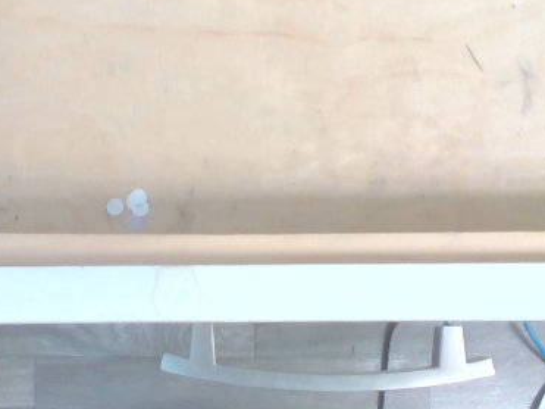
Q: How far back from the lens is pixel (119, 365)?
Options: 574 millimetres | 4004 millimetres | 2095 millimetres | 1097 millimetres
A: 1097 millimetres
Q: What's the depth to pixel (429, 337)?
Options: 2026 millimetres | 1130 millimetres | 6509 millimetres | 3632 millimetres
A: 1130 millimetres
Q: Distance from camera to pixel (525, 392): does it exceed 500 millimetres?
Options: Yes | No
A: Yes
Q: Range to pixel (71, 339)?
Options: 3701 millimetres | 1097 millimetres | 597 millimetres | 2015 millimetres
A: 1097 millimetres
